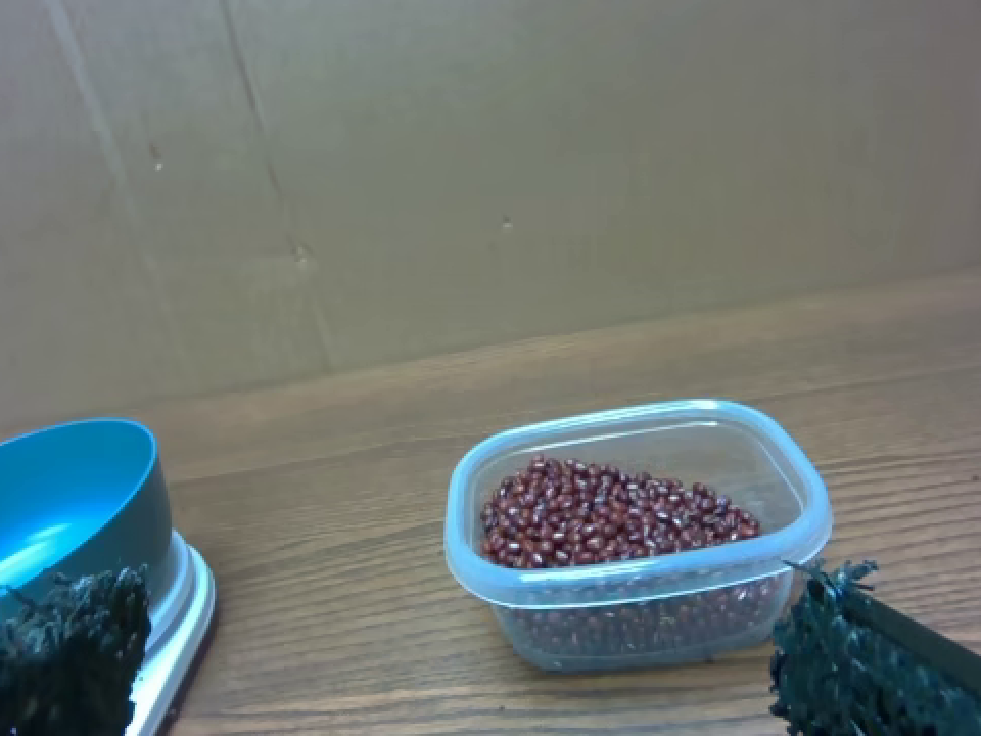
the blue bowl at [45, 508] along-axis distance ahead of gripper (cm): 25
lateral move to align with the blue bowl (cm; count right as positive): -26
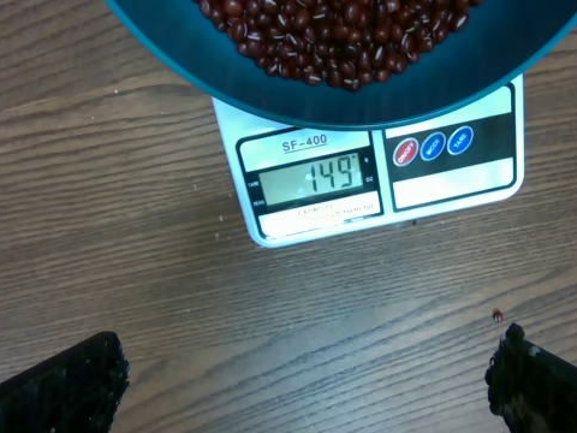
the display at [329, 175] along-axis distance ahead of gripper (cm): 12
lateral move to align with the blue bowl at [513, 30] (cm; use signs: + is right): 7
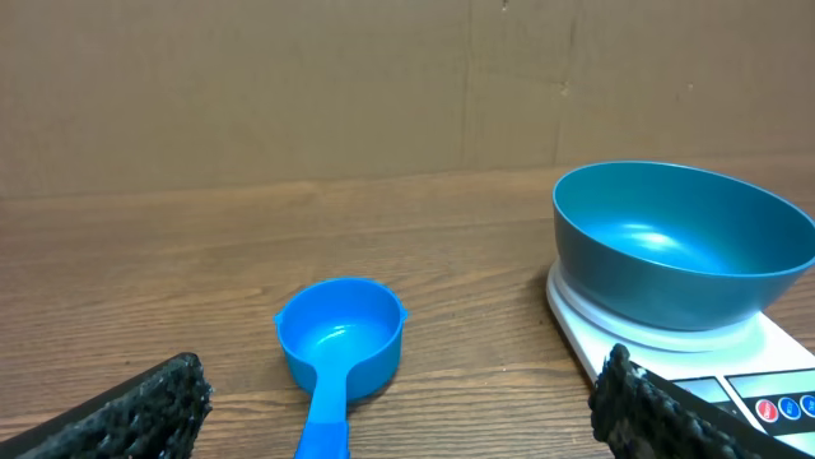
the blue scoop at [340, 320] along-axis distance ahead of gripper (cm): 19
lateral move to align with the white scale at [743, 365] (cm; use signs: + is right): 23
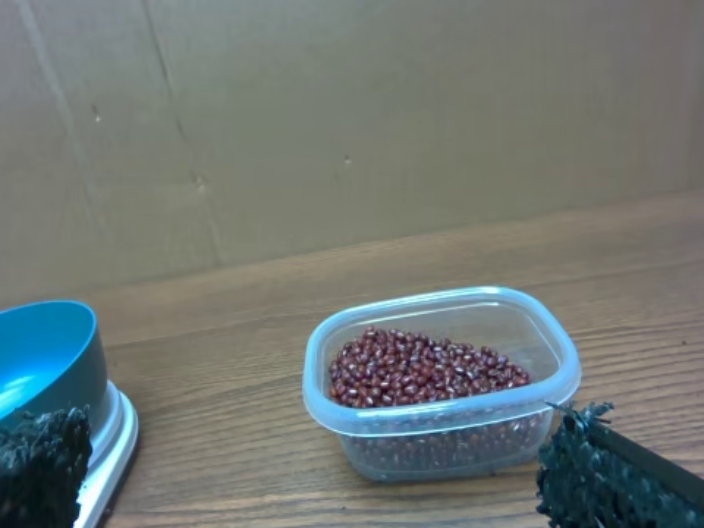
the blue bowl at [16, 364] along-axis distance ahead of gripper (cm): 25
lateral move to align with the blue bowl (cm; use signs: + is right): -26
